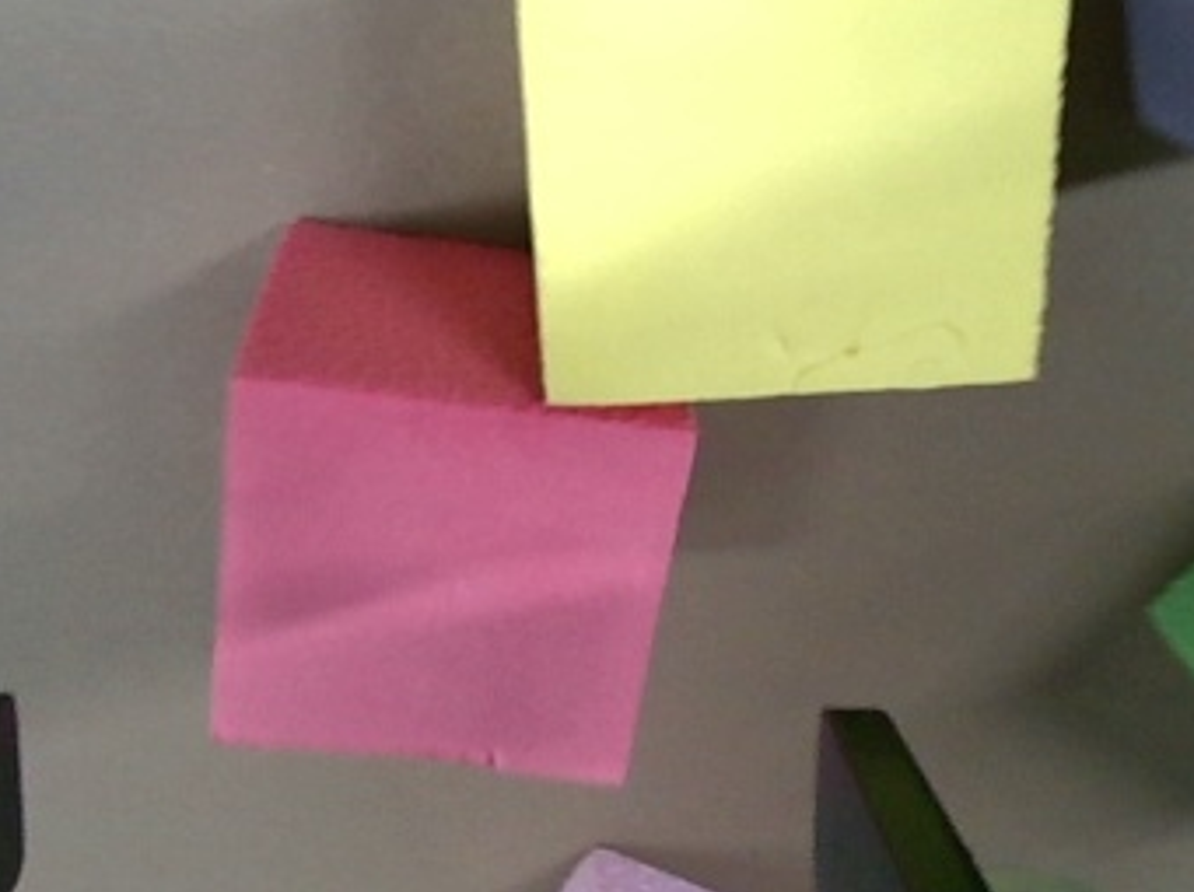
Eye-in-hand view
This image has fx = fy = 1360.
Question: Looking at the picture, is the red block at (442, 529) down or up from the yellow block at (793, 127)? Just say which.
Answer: down

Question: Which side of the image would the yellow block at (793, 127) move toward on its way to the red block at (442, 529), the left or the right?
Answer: left

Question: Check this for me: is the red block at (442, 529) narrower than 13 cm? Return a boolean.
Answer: true

